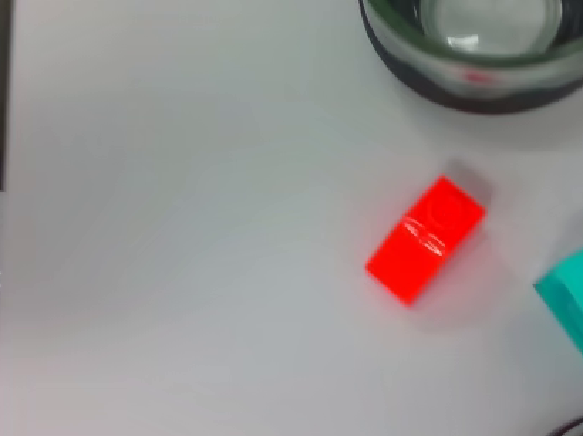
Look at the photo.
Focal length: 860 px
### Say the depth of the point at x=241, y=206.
258 millimeters

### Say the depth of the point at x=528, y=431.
233 millimeters

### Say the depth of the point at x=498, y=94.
231 millimeters

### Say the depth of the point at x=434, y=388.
239 millimeters

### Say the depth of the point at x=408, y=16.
254 millimeters

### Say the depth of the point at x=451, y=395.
238 millimeters

